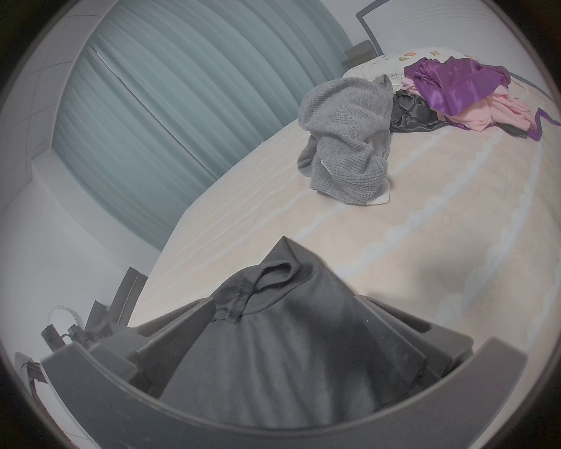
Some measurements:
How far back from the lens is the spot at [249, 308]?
15.7 cm.
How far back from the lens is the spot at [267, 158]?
54.7 cm.
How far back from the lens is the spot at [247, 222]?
30.7 cm.
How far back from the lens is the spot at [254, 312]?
15.0 cm.
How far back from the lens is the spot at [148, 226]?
166.5 cm.
